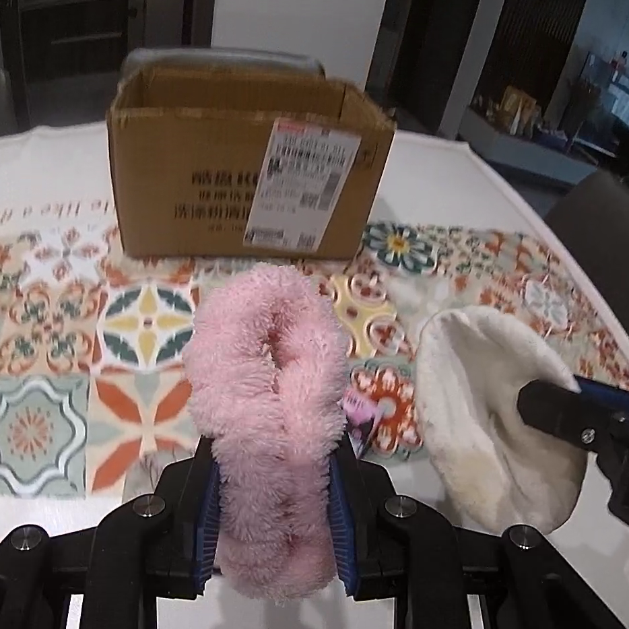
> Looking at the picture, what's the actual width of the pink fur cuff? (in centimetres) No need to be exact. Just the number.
3
